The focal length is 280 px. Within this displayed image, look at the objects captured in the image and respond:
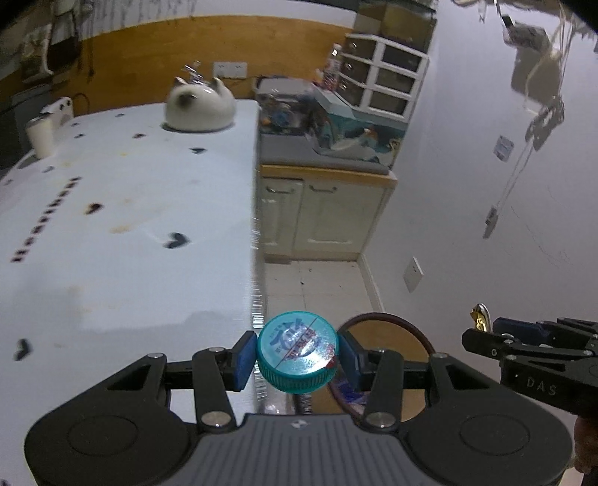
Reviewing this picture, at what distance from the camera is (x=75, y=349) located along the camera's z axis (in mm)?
190

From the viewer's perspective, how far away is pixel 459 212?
67.8 centimetres

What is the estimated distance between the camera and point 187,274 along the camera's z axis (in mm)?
269

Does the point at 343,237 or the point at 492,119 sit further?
the point at 343,237

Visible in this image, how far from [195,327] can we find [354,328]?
15.40 inches

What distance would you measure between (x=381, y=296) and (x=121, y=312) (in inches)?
42.16

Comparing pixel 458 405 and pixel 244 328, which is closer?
pixel 458 405

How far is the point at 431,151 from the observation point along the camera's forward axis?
2.567 ft

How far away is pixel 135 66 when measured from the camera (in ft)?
3.076

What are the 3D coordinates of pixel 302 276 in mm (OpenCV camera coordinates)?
(17, 14, 1284)

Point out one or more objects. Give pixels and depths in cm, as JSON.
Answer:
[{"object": "white cat-shaped pot", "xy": [200, 107], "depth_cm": 48.0}, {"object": "white bench", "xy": [131, 232], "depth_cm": 29.9}, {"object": "teal bottle cap", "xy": [298, 352], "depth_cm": 13.2}, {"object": "round brown-rimmed bin", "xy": [389, 329], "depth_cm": 57.7}]

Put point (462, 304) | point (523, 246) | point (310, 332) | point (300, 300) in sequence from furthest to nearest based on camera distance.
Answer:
1. point (300, 300)
2. point (462, 304)
3. point (523, 246)
4. point (310, 332)

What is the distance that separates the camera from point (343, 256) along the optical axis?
4.421ft

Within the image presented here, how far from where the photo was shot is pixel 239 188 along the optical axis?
1.265 ft

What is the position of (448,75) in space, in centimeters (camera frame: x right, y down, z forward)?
(46.9, -62.0, 61.7)

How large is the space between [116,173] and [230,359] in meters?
0.455

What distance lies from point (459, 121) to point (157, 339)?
0.870 m

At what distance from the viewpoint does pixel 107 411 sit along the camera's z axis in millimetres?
53
